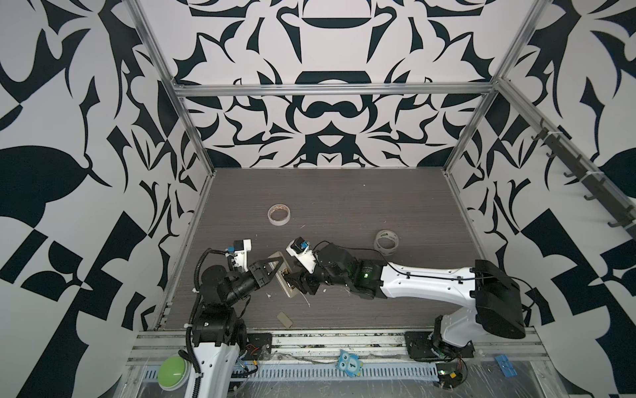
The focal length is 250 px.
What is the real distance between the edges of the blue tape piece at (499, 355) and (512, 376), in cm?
5.4
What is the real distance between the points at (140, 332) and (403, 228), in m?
0.977
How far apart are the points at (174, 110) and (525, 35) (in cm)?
125.5
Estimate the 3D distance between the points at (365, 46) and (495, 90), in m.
0.512
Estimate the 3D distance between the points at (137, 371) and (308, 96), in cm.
104.0
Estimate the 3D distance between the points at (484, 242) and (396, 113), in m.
0.640
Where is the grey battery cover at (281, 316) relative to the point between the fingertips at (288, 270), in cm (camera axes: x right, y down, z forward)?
-3.4, 17.4, 8.3
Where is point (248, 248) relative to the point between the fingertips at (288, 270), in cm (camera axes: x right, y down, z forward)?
-10.9, -6.8, -2.4
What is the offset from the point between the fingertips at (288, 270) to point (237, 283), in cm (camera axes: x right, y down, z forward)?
-12.1, 0.8, -8.2
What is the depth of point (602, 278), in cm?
59.8
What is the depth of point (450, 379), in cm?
71.8
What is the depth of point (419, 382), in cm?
70.3
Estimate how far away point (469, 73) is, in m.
0.917
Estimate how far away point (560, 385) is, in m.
0.706
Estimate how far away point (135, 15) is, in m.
0.745
